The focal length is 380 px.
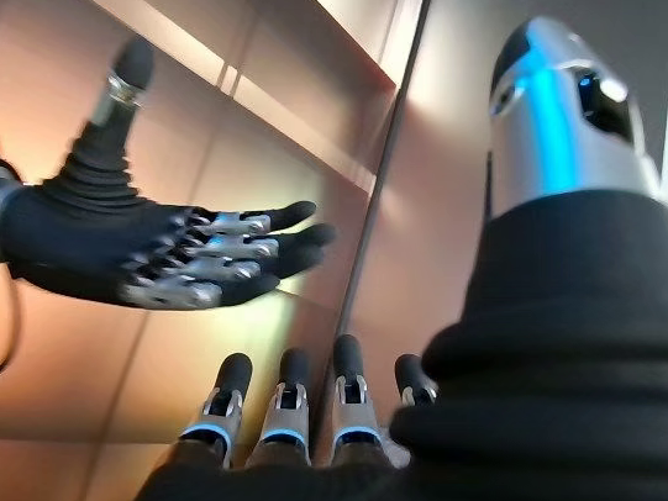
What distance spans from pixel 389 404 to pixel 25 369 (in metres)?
0.815

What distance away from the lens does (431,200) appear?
1.130m

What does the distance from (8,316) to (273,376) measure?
0.603m

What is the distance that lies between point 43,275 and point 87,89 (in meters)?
0.737

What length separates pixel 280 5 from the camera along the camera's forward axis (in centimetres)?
103.8

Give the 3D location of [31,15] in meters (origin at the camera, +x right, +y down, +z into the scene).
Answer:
(-0.549, -0.427, 0.683)

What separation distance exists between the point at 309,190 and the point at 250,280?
953mm

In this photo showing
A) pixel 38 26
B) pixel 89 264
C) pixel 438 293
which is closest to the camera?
pixel 89 264

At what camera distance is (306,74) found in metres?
1.098

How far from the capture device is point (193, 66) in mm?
877

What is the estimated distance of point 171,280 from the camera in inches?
6.79

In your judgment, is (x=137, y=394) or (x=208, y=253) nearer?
(x=208, y=253)

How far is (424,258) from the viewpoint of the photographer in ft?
3.564

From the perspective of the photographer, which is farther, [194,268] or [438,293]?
[438,293]

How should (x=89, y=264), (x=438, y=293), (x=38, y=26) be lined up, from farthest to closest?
(x=438, y=293) → (x=38, y=26) → (x=89, y=264)

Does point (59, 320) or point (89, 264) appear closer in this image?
point (89, 264)

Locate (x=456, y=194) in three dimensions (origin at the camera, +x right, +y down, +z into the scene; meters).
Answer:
(0.344, -0.157, 1.096)

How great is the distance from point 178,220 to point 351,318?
99.7 cm

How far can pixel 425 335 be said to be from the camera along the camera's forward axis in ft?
3.348

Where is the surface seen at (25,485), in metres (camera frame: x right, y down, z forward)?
(-0.563, 0.430, 0.654)

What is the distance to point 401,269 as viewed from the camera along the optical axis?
1.114 metres

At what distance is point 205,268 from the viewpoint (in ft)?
0.580

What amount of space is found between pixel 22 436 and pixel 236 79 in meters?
0.876
